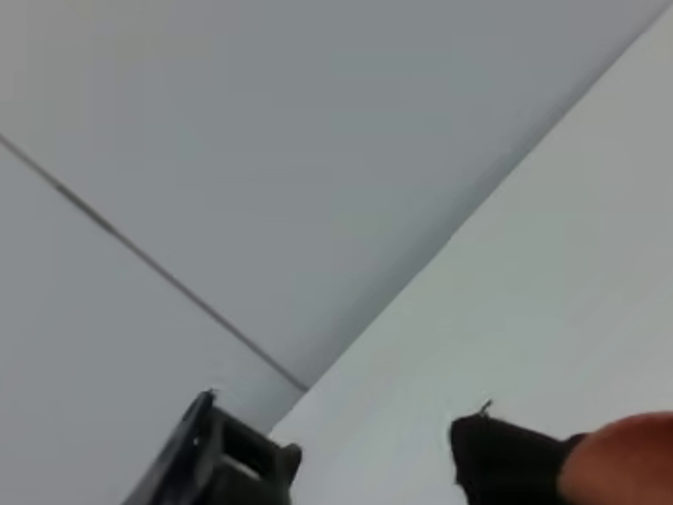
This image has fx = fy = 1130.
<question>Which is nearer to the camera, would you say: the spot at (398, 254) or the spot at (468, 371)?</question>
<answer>Pretty sure it's the spot at (468, 371).</answer>
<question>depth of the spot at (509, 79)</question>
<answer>Approximately 725 mm.</answer>
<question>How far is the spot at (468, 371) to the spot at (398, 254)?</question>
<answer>Roughly 141 mm.</answer>
